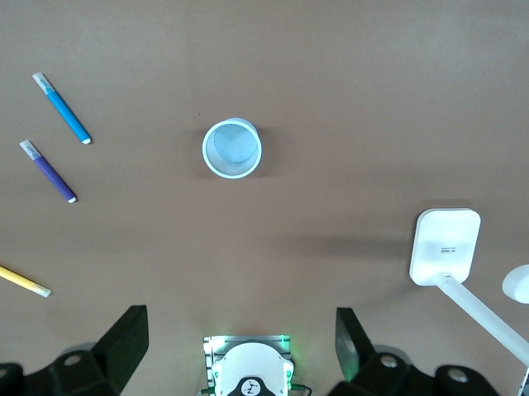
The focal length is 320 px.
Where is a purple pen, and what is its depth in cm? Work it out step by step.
Position in the image: (39, 160)
Opposite edges: (23, 141), (74, 201)
Apparent span = √((74 − 23)² + (201 − 141)²) = 79 px
Physical span ≈ 13.6 cm
Distance from the camera = focal length × physical span ÷ apparent span = 320 × 13.6 ÷ 79 = 55.1 cm
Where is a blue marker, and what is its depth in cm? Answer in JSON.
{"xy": [54, 96], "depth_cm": 54.6}
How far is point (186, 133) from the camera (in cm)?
57.6
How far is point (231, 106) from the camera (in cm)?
56.2
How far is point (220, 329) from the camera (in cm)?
71.6
